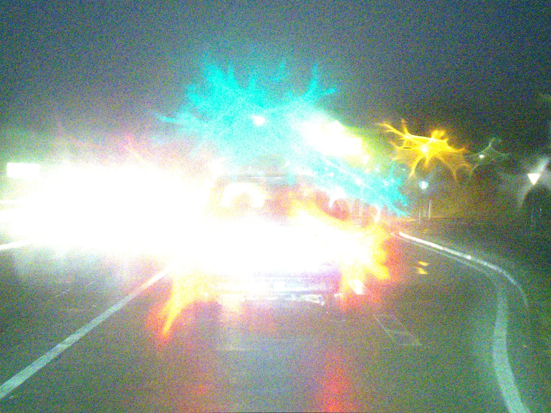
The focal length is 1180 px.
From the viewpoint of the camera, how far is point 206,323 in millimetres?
12665

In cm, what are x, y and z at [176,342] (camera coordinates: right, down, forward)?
(-99, 136, 1186)

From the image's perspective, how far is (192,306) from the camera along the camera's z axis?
1250 centimetres

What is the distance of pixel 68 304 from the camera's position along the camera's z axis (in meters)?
15.9

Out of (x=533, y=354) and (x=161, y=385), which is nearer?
(x=161, y=385)

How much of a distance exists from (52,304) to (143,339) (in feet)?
13.5

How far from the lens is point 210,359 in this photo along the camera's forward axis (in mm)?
10647

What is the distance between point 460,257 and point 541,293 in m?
11.8

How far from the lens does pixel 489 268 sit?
24.3m

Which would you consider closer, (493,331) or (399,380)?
(399,380)

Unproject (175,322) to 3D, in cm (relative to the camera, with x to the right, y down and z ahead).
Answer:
(-107, 124, 1269)

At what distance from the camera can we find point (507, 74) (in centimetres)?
5303

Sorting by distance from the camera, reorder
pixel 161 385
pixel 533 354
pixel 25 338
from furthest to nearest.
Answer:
1. pixel 25 338
2. pixel 533 354
3. pixel 161 385

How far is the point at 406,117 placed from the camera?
62425 mm

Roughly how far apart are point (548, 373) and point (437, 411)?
1812 mm

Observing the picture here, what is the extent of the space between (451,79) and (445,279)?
42.3 meters

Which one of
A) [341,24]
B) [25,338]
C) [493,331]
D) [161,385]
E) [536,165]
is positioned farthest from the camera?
[341,24]

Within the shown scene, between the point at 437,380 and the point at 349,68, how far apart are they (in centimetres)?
5359

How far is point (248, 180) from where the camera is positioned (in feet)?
41.8

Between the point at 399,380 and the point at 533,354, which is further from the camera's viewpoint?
the point at 533,354

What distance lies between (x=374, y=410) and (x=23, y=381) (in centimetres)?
287

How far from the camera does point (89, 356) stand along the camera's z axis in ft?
35.7

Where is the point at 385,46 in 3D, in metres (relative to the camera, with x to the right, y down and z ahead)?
(5.80, -8.39, 62.23)
